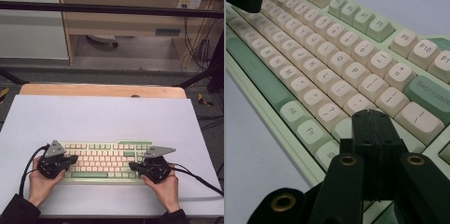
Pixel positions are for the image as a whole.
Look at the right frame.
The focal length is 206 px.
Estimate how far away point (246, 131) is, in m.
0.181
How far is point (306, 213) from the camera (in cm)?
5.5
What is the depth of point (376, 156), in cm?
7.4
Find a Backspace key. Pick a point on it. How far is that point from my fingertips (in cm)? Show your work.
Where the fingertips would meet: at (366, 125), depth ~ 11.2 cm
Backspace key: at (433, 99), depth ~ 13.1 cm
Forward = object depth - fingertip depth = 13.1 - 11.2 = 1.9 cm
Right of the fingertips ~ 4.4 cm
Down from the fingertips ~ -1.5 cm
Total distance = sqrt(forward**2 + right**2 + down**2) = sqrt(1.9**2 + 4.4**2 + (-1.5)**2) = 5.0 cm
